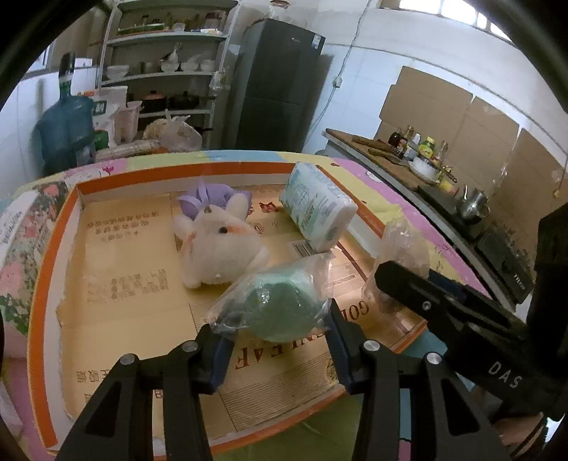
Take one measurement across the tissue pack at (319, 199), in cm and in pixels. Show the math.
Real span ≈ 5.3 cm
Edge pixels: (295, 225), (335, 183)
Span in pixels = √((335 − 295)² + (225 − 183)²) = 58 px
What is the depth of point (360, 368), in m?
0.07
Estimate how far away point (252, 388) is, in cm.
10.3
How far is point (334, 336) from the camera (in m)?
0.09
